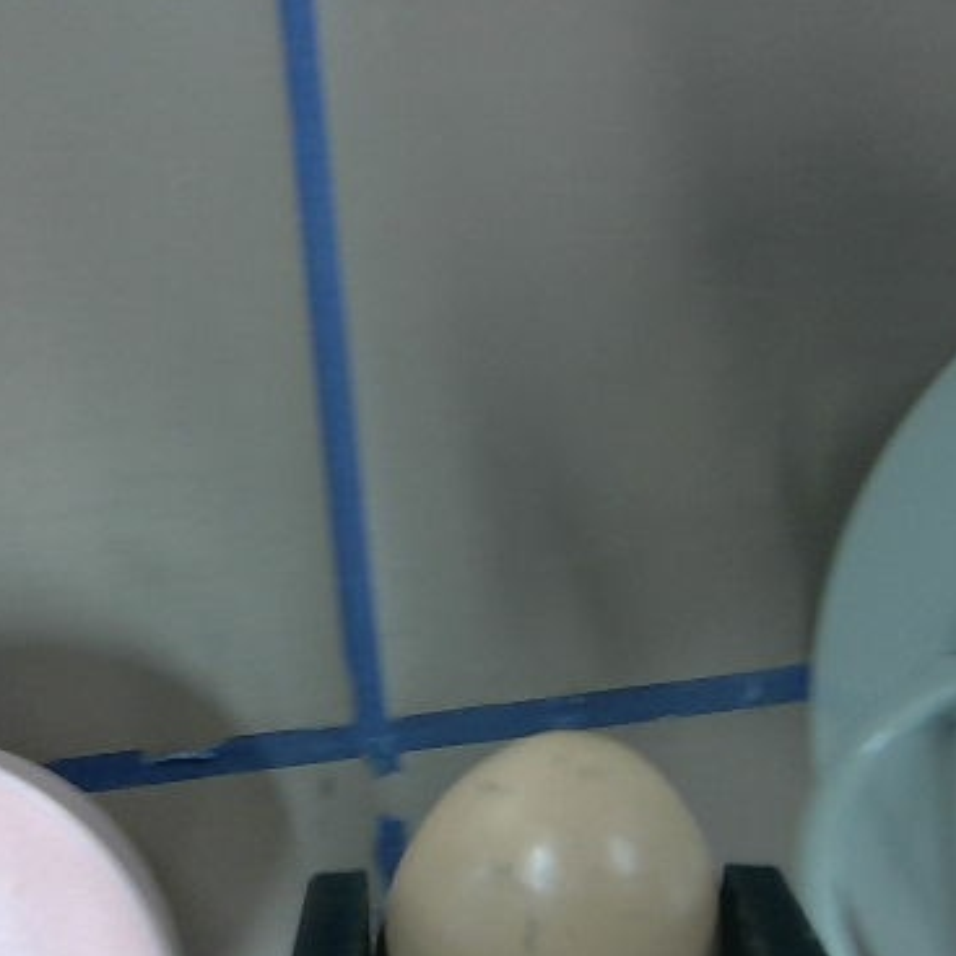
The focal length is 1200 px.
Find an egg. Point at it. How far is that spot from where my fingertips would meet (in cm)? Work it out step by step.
Where the fingertips would meet: at (541, 944), depth ≈ 16.0 cm
Egg: at (554, 897), depth ≈ 14.1 cm
Ahead = object depth - fingertip depth = 14.1 - 16.0 = -1.9 cm
Right of the fingertips ≈ 0.0 cm
Down from the fingertips ≈ -1.3 cm
Total distance = √(ahead² + right² + down²) = √((-1.9)² + 0.0² + (-1.3)²) = 2.3 cm
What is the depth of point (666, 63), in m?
0.345
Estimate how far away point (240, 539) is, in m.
0.336
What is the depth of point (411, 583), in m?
0.338
